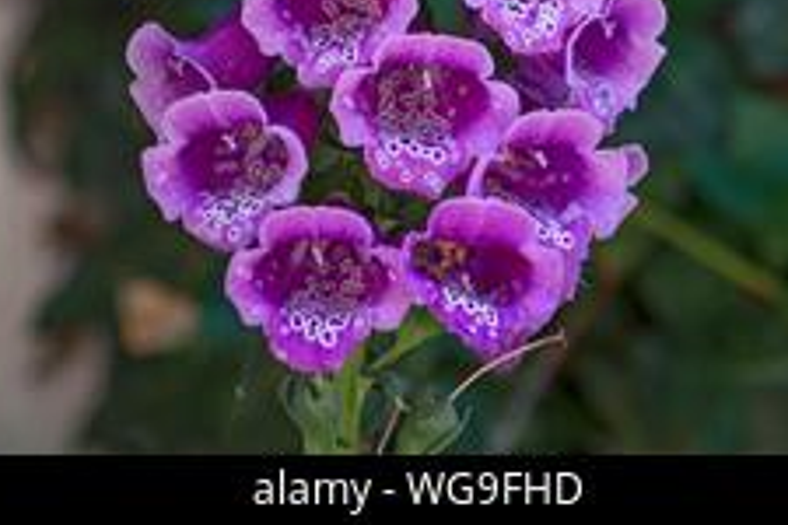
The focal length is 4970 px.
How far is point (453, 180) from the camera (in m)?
0.979
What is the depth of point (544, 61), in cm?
99.3
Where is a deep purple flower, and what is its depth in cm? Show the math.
Pixel: (316, 285)
Edges: (229, 278), (408, 295)
Size in the image = √((408 - 229)² + (295 - 278)²) = 180 px
True size ≈ 3.5 cm
Distance from the camera = focal length × true size / size in the image = 4970 × 3.5 / 180 = 96.6 cm
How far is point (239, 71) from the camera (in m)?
0.997
